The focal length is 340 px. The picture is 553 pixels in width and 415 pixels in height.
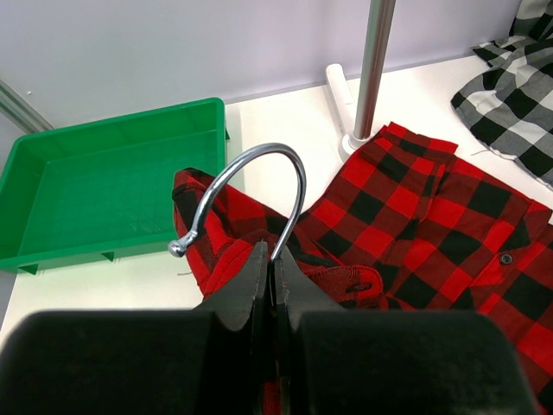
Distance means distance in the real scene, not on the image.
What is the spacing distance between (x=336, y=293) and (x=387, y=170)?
353 millimetres

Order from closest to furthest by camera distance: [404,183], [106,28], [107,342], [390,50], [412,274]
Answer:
[107,342]
[412,274]
[404,183]
[106,28]
[390,50]

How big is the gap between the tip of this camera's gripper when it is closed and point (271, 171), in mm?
397

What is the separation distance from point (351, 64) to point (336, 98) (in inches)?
3.71

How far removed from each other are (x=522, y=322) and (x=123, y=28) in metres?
0.664

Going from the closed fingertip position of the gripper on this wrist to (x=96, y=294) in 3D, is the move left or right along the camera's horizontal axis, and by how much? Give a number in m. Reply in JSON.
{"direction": "left", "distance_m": 0.257}

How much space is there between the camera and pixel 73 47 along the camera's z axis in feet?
1.721

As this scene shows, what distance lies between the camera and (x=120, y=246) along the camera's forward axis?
1.439 feet

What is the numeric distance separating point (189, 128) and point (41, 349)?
0.589 m

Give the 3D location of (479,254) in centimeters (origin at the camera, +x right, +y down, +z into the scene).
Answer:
(24.8, 5.4, 41.2)

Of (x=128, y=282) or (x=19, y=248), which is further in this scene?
(x=19, y=248)

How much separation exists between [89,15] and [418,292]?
596 mm

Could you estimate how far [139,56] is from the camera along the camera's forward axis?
55.1 cm

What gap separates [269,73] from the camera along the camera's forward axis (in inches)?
23.92

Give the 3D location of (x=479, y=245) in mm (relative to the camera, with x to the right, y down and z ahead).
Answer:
(249, 43, 414)

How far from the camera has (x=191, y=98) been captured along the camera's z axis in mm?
640

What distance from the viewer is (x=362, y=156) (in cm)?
48.5

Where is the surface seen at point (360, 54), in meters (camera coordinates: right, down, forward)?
(0.147, -0.275, 0.592)

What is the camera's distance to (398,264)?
413mm

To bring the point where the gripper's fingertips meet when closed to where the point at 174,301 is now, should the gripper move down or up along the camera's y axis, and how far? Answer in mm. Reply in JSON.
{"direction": "down", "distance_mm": 103}

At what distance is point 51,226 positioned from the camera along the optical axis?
0.548m

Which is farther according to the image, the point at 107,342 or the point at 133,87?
the point at 133,87

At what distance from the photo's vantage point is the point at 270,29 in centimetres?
53.5

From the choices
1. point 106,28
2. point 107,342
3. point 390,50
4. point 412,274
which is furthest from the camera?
point 390,50

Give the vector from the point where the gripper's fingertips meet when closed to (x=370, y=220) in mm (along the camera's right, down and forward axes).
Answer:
(125, -7, 298)

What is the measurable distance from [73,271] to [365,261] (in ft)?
1.390

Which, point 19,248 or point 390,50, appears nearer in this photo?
point 19,248
